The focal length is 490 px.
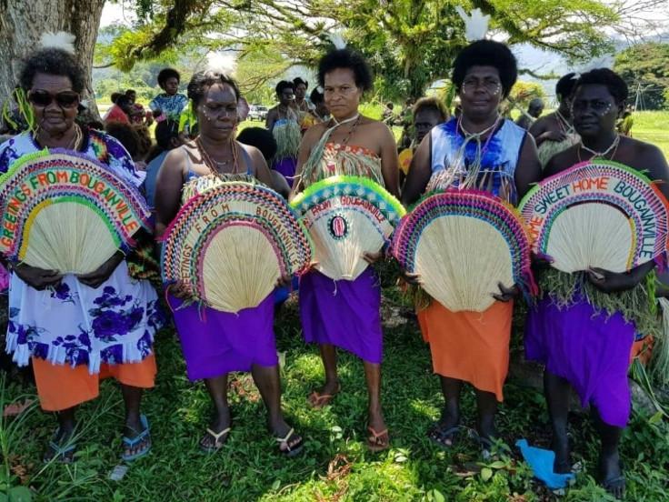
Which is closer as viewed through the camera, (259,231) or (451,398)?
(259,231)

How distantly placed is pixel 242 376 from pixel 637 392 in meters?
2.46

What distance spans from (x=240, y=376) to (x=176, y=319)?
107cm

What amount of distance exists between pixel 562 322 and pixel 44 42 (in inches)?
111

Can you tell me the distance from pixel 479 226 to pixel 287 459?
5.30ft

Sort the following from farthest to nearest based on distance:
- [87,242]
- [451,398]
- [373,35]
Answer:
[373,35], [451,398], [87,242]

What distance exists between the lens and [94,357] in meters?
2.46

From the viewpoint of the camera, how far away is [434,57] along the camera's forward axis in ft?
49.1

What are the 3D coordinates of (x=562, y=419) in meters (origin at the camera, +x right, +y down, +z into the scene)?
(1.18, 0.87, 2.54)

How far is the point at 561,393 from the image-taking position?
2514 millimetres

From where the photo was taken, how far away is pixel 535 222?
2207mm

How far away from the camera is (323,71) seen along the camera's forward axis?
2.66 metres

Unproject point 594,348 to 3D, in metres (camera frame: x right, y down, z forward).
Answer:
(1.22, 0.46, 2.30)

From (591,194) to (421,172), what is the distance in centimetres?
80

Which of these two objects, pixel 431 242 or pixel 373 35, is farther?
pixel 373 35

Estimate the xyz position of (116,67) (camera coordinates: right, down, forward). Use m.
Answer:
(-5.21, -4.38, 11.75)

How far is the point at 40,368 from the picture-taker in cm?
248

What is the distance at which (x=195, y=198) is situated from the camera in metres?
2.18

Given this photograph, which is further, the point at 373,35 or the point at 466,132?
the point at 373,35

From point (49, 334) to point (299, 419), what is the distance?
4.74 ft

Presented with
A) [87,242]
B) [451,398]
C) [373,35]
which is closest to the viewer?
[87,242]

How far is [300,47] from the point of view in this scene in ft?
53.7

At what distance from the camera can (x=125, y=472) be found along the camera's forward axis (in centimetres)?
260
